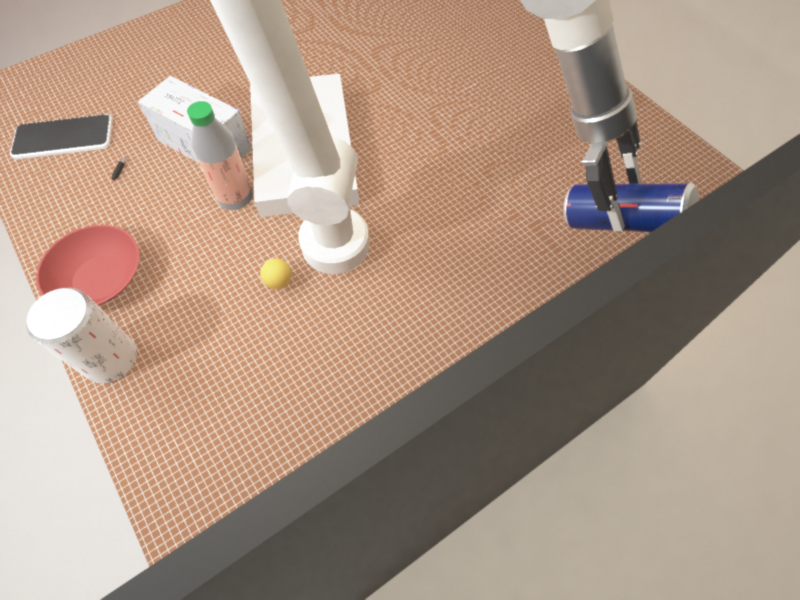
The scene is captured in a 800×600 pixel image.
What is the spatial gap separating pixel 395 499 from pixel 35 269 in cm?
63.1

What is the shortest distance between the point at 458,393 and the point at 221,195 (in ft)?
1.92

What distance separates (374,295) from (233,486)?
0.28 metres

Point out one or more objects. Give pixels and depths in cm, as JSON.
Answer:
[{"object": "can", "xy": [633, 203], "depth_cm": 59.8}]

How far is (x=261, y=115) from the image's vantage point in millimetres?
836

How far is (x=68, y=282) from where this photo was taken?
0.73 meters

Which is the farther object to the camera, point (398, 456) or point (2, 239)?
point (2, 239)

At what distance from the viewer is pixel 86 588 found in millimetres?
1144

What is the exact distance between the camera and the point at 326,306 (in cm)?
71.7

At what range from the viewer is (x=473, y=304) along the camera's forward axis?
0.72 m

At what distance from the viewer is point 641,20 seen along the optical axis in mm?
2031

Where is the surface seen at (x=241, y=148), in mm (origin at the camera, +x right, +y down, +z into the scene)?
(-236, -226, 829)

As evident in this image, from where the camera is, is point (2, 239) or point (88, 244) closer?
point (88, 244)

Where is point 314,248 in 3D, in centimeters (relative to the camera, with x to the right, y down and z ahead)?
(-11.1, -6.7, 71.9)

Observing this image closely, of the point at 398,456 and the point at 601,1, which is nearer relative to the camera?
the point at 398,456

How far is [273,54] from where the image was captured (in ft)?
1.55

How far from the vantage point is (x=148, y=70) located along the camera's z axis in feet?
3.08

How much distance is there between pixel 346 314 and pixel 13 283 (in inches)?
49.52
